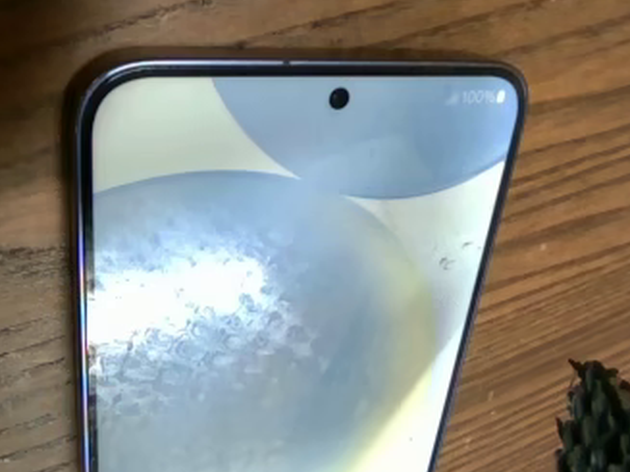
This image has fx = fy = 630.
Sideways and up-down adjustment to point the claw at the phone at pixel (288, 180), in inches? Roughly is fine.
0 inches right / 1 inch up
